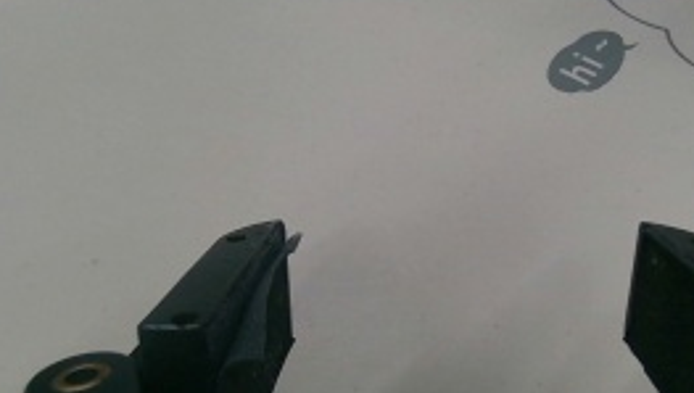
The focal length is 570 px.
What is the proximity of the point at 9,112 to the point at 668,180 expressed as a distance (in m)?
0.196

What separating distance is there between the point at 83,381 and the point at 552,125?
0.452 ft

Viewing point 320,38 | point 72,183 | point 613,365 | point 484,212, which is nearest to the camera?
point 613,365

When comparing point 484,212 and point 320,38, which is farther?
point 320,38

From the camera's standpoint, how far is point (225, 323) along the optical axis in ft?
0.243

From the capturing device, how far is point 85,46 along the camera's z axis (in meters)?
0.200

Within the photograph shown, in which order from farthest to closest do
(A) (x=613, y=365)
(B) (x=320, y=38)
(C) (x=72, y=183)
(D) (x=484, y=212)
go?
(B) (x=320, y=38)
(C) (x=72, y=183)
(D) (x=484, y=212)
(A) (x=613, y=365)

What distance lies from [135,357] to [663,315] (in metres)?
0.077

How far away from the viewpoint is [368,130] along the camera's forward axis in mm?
169

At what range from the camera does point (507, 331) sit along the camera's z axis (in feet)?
0.435

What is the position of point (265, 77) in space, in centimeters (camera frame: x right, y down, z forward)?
(-2.5, -3.7, 18.5)

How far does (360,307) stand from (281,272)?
0.048 m

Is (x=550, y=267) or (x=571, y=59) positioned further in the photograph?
(x=571, y=59)

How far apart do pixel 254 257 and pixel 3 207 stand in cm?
11.5

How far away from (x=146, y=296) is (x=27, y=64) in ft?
0.325

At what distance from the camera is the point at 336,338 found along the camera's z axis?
136 mm

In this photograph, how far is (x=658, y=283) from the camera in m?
0.086

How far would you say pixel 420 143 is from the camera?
16.5 centimetres

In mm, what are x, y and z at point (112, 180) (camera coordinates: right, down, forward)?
(-66, -4, 169)

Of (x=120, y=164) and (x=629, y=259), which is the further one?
(x=120, y=164)

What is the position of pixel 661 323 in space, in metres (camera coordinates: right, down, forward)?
(0.050, 0.020, 0.085)

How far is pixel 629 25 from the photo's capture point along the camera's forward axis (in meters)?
0.181

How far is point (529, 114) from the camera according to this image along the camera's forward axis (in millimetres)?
166
